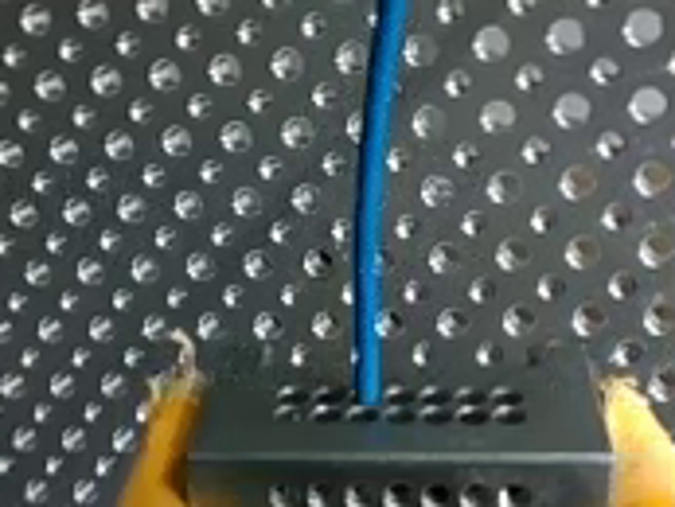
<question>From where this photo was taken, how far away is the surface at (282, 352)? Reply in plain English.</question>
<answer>The camera sees the surface at (282, 352) at a depth of 36.7 cm.</answer>
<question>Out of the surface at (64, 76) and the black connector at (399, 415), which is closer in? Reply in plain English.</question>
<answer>Between the surface at (64, 76) and the black connector at (399, 415), the one that comes first in depth is the black connector at (399, 415).</answer>
